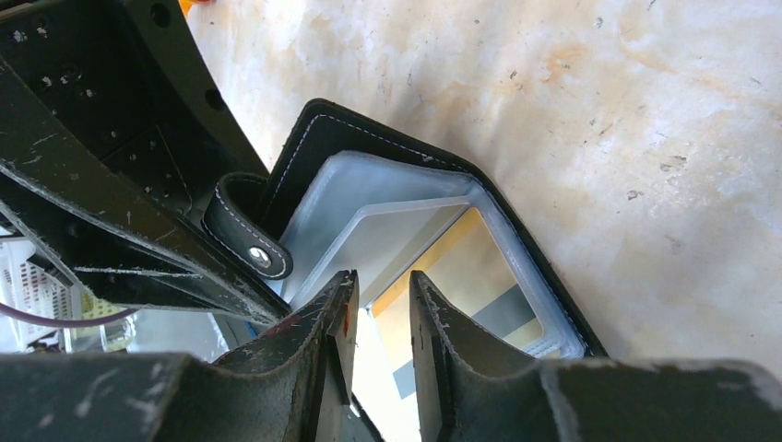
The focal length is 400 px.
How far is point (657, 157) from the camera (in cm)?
11.6
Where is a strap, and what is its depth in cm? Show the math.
Position in the image: (226, 223)
Endpoints: (224, 176), (257, 272)
Size in the image = √((257 − 224)² + (272 − 176)²) = 102 px
Actual size ≈ 3.6 cm
Distance from the camera = focal length × actual size / size in the image = 400 × 3.6 / 102 = 14.1 cm
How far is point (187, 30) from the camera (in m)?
0.149
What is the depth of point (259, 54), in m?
0.292
